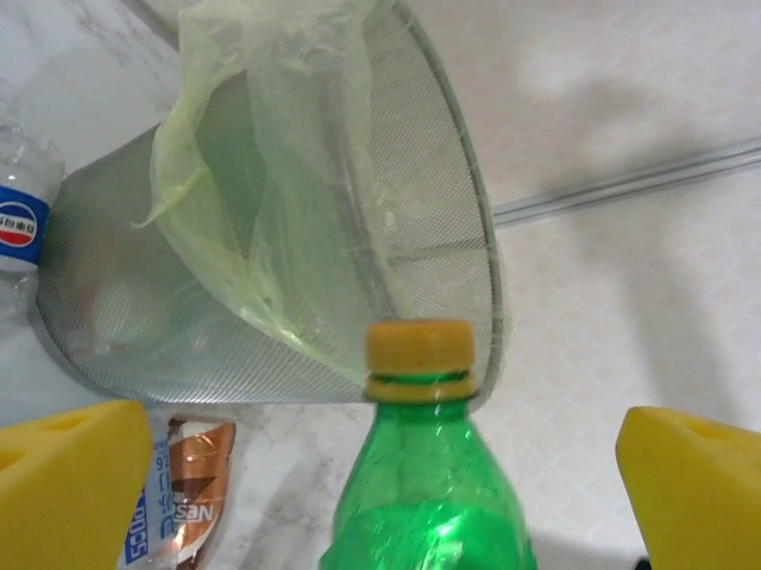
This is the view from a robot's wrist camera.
If the brown-labelled bottle at (190, 487) were stacked directly on top of the yellow cap at (419, 356), which way would the brown-labelled bottle at (190, 487) have to shift sideways in the image: left or right?
Answer:
Right.
Suppose the yellow cap at (419, 356) got nudged directly toward the brown-labelled bottle at (190, 487). Would it move to the left or right in the image?
Answer:
Left.
Suppose the photo fades out column by column, beginning on the left. Is the pale green bag at (260, 143) gone before the middle of the picture?
Answer:
Yes.
If a function returns true when its first argument is nearer the camera, does `check(the yellow cap at (419, 356), the brown-labelled bottle at (190, 487))` return true?
Answer:
Yes.
Viewing this photo on a small screen that starts at the top and scrolls down, which of the yellow cap at (419, 356) or the brown-labelled bottle at (190, 487) comes into view first?
Answer:
The yellow cap.
